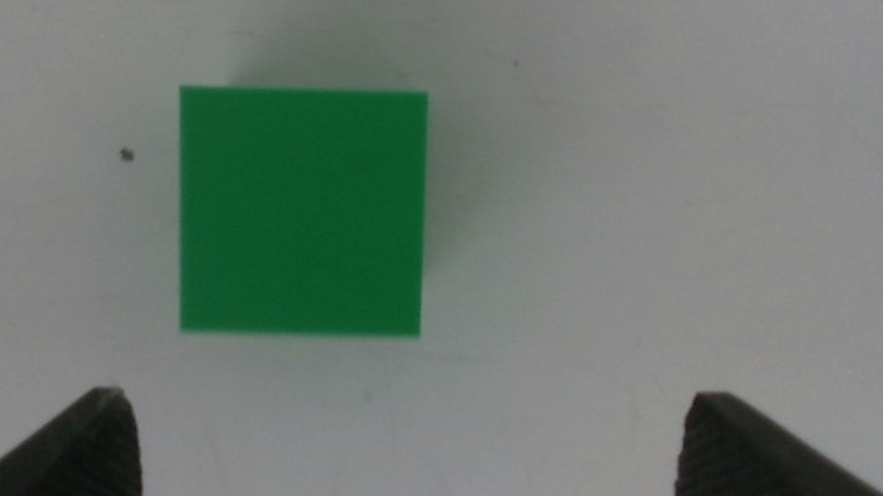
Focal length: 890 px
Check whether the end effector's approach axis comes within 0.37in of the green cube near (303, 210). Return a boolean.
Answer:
false
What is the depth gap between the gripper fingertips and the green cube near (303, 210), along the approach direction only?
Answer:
approximately 7.1cm
